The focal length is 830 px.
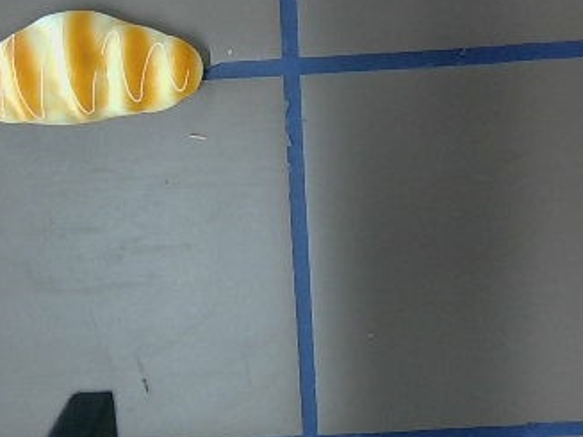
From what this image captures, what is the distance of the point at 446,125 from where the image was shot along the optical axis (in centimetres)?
49.3

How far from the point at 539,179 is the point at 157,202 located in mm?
231

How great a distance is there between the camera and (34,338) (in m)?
0.531

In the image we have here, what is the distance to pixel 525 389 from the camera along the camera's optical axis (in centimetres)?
52.9

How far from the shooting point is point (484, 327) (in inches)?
20.50

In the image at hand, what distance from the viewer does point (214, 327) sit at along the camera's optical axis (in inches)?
20.70

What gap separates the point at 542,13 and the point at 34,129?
0.306m

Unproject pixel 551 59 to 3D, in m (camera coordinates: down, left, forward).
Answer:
(-0.093, -0.152, 0.482)

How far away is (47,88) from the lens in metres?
0.462

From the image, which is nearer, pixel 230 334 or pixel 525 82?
pixel 525 82

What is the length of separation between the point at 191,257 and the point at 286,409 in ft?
0.380

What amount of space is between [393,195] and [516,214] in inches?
2.98

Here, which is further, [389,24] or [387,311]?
[387,311]

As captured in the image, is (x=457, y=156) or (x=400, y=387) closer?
(x=457, y=156)

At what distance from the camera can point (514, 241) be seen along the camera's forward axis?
19.98 inches

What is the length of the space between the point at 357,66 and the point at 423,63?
0.039 m

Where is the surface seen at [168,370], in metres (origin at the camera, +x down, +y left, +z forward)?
(0.096, 0.078, 0.533)

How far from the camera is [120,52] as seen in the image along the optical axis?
46.0cm

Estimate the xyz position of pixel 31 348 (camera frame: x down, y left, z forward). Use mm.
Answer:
(82, 164, 532)

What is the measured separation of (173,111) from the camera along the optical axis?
495mm

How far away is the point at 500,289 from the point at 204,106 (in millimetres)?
213
